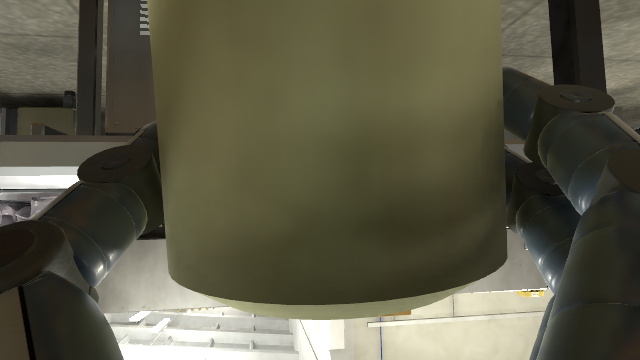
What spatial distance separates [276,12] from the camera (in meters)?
0.072

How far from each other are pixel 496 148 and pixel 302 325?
9.033 m

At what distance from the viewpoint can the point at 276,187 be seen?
75mm

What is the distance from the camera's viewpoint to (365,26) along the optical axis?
0.236ft

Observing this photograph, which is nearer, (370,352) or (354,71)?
(354,71)

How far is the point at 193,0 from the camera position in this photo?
79mm

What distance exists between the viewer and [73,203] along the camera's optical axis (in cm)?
8.9

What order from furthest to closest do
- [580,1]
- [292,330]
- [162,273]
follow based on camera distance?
[292,330] → [162,273] → [580,1]

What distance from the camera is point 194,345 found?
10290 mm

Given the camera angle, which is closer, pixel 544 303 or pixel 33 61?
pixel 33 61

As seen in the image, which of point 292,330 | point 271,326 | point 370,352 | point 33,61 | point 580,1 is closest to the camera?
point 580,1

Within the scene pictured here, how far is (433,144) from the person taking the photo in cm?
7.7

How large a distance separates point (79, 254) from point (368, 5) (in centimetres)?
7.6

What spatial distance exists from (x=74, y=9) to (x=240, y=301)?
167.0cm

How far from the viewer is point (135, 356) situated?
8.937 m

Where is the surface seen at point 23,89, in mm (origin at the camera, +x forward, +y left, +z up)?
(2231, 1633, 499)

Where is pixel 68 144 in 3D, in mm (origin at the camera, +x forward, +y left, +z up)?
(196, 122, 17)

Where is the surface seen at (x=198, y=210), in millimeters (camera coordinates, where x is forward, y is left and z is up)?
(83, 25, -6)

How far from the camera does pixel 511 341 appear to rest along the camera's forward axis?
609.9cm

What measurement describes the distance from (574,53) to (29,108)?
8.648 ft

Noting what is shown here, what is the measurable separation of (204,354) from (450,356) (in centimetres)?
573.1

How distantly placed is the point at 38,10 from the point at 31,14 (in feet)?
0.164

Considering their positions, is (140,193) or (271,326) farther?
(271,326)
